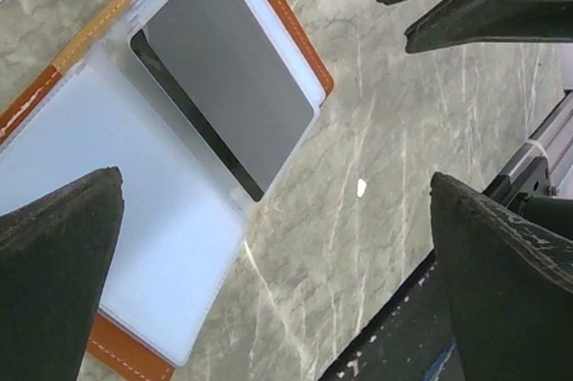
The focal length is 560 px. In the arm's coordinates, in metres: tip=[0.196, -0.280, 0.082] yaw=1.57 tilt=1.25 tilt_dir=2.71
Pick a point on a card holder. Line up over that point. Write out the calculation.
Card holder: at (95, 116)
Where the gripper would land: (140, 183)
Error right in the picture: about -0.018 m
Error up in the picture: about 0.020 m
Picture right, in the arm's axes = (cos(yaw), sin(yaw)) = (cos(1.57), sin(1.57)) = (0.001, 1.000)
Picture up, in the arm's axes = (-sin(yaw), cos(yaw)) = (-1.000, 0.001)
Move = error right * picture right + error up * picture up = -0.018 * (0.001, 1.000) + 0.020 * (-1.000, 0.001) = (-0.020, -0.018) m
Goal = tip + move = (0.196, -0.280) + (-0.020, -0.018) = (0.176, -0.298) m
Distance to move = sqrt((-0.020)^2 + (-0.018)^2) = 0.027 m
Already lined up (within 0.02 m)? 0.027 >= 0.02, so no
